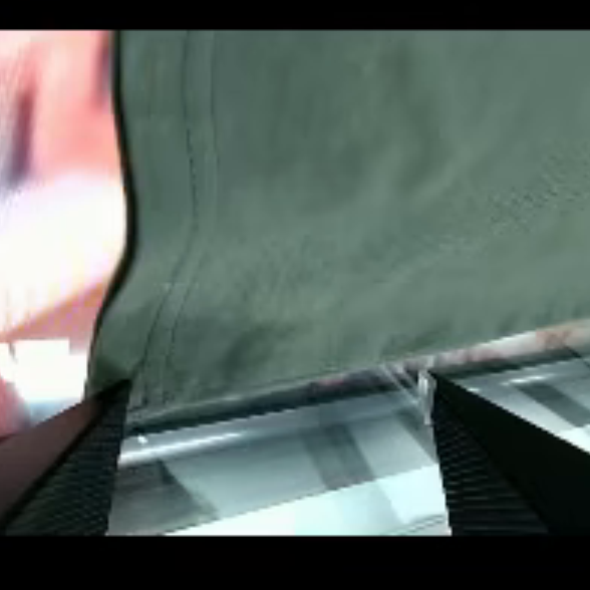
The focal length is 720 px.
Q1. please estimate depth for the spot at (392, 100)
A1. 17.2 cm

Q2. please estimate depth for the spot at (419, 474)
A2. 29.2 cm

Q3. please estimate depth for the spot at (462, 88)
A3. 18.0 cm

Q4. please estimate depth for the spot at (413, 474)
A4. 29.0 cm

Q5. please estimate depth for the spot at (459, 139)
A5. 19.0 cm

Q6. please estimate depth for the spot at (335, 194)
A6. 18.1 cm

